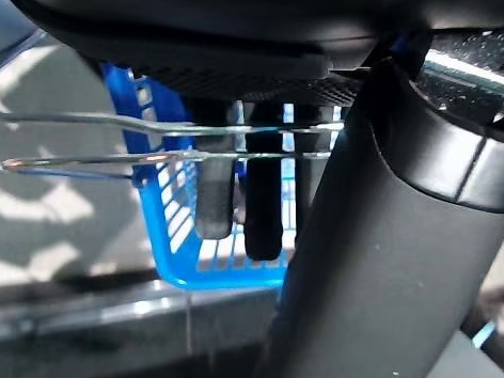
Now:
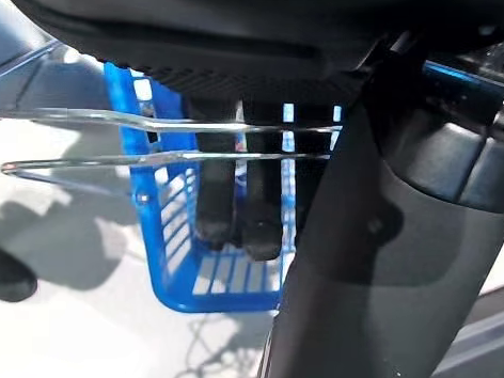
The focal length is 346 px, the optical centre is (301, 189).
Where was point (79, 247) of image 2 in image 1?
[22, 98]
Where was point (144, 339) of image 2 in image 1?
[75, 204]
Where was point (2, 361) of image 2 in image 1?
out of view
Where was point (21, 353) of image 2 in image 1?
out of view
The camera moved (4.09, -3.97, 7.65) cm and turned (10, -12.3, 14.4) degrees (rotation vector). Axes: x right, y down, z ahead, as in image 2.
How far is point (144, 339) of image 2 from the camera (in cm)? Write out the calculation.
Match in image 1: (75, 204)
Lens distortion: small
With the camera's turn undone = (75, 204) rotated by (-10, 12.3, -14.4) degrees = (180, 304)
Shift in x = 180 - 144 = 36 px
Pixels from centre = 180 - 301 = -121 px
Depth = (focal length × move right - pixels from centre × move ahead) / shift = (346 × 4.09 - (-121) × 7.65) / 36 = (1415.14 - (-925.65)) / 36 = 2340.79 / 36 = 65.0 cm
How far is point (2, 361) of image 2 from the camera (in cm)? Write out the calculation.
Match in image 1: out of view, so can't triangulate
Depth by eye ≈ 60.3 cm
